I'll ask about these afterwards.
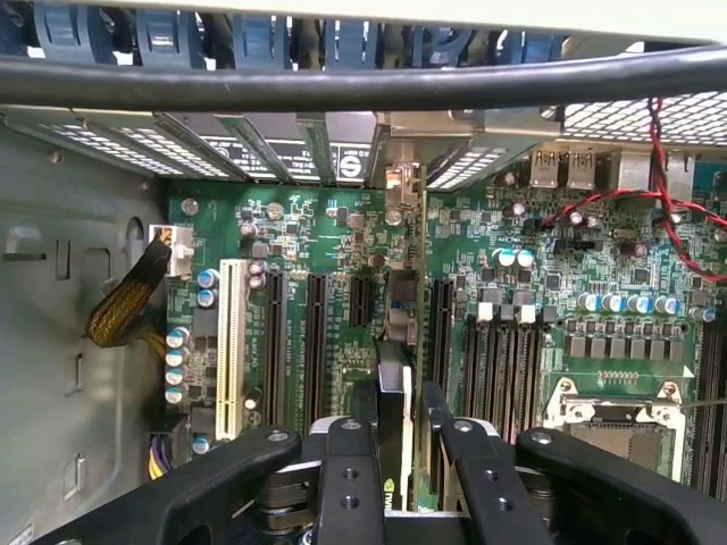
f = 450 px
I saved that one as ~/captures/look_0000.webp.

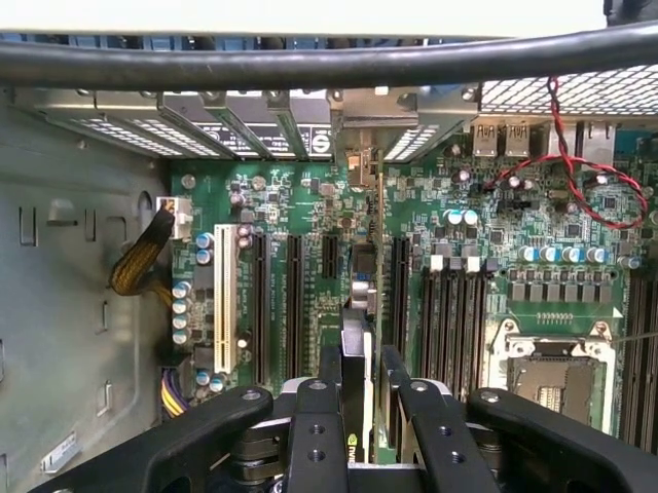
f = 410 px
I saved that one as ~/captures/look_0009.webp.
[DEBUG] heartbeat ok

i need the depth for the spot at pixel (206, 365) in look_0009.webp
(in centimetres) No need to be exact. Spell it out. Twenty-four centimetres
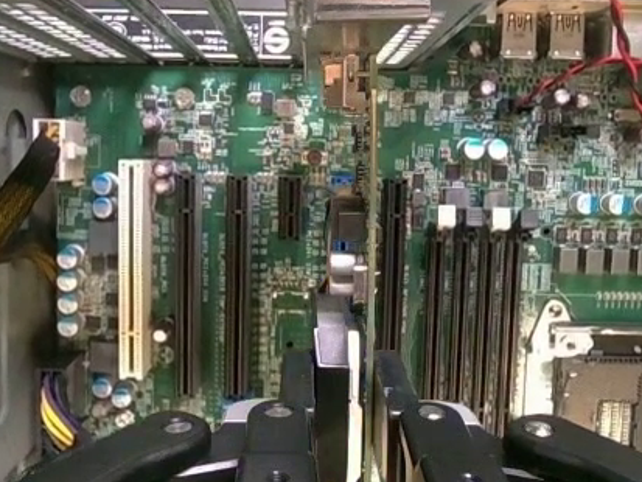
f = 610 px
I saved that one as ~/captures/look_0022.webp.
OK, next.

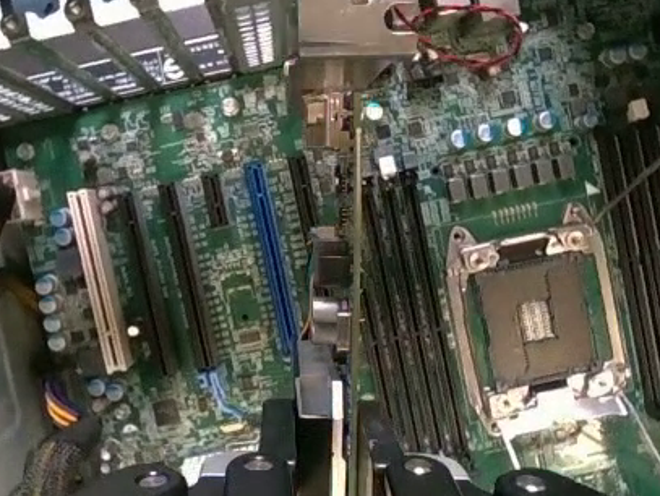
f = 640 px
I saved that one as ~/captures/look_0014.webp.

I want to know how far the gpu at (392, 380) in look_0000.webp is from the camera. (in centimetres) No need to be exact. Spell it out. Fifteen centimetres
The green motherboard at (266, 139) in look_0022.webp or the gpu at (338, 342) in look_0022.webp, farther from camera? The green motherboard
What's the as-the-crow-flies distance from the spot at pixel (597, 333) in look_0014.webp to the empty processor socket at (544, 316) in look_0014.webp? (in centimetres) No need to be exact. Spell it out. Three centimetres
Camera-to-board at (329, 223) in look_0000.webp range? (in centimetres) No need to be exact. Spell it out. Twenty-two centimetres
